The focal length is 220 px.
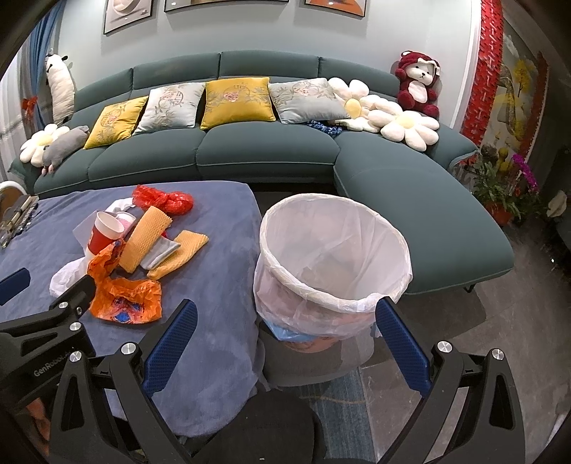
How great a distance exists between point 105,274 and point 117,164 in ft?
3.10

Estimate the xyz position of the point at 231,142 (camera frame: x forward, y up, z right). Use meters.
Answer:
(0.960, 0.461, -0.265)

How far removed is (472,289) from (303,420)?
48.43 inches

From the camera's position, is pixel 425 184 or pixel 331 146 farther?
pixel 331 146

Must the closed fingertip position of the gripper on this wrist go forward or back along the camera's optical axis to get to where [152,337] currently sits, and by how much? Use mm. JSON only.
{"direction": "back", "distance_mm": 56}

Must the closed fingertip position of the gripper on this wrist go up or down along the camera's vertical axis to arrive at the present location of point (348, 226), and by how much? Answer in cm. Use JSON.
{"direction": "up", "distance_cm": 6.4}

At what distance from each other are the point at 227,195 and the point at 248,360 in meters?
0.40

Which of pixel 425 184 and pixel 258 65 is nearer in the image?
pixel 425 184

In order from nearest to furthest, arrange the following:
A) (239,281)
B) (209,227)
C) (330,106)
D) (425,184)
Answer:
(239,281), (209,227), (425,184), (330,106)

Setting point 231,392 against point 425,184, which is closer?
point 231,392

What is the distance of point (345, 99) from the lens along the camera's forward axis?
1.26 m

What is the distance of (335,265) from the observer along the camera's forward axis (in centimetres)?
48.9

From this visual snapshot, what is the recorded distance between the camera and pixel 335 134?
1.14 m

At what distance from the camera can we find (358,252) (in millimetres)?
448

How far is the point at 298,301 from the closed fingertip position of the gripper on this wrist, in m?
0.15

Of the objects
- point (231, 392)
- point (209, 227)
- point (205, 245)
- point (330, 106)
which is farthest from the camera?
point (330, 106)

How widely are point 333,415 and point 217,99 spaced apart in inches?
63.25

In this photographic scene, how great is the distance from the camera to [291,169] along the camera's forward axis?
40.81 inches

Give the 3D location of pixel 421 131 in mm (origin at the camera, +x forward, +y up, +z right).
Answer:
(1121, 703, 879)

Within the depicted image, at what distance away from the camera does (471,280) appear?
1.821 feet

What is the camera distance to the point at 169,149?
920 mm

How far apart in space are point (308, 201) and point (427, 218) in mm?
478

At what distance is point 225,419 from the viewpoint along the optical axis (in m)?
0.20

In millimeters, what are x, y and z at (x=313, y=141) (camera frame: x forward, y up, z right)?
(1013, 485, 129)

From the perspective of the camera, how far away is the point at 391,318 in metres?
0.09

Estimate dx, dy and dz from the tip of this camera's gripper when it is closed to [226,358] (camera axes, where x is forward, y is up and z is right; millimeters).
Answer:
(137, -129, -85)

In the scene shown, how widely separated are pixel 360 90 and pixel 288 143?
2.747ft
